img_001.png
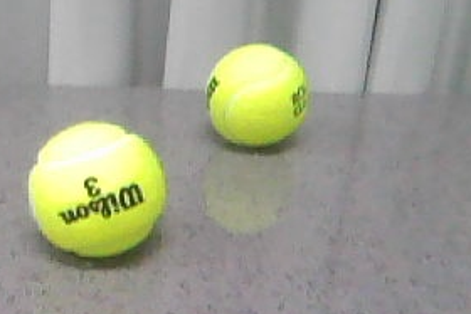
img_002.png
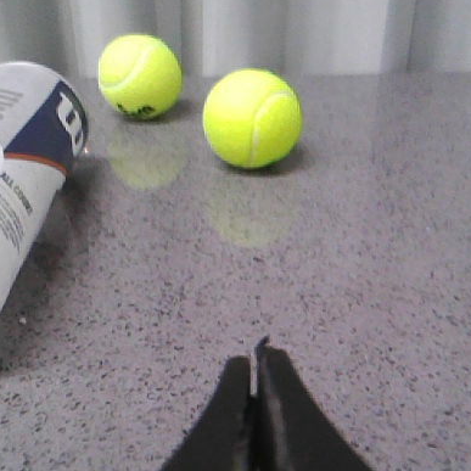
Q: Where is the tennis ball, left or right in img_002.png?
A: left
